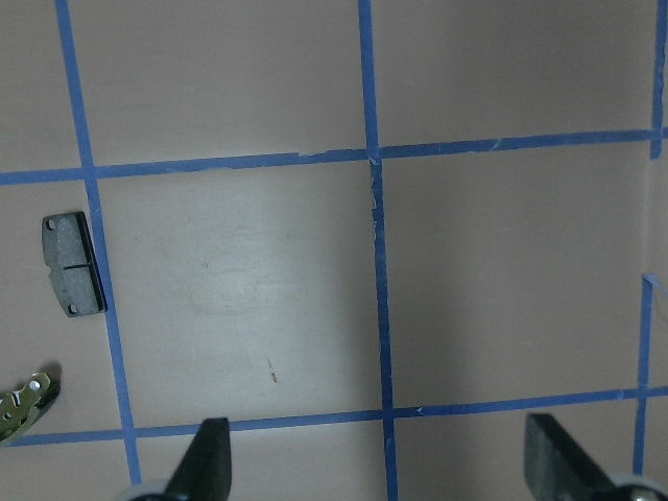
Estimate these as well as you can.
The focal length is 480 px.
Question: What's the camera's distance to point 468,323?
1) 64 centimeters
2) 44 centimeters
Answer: 2

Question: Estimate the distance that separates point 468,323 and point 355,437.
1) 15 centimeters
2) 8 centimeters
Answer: 1

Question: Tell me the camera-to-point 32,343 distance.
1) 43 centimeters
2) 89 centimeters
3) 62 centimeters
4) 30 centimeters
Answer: 1

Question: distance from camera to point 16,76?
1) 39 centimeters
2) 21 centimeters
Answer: 1

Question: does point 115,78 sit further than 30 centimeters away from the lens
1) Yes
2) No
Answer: 1

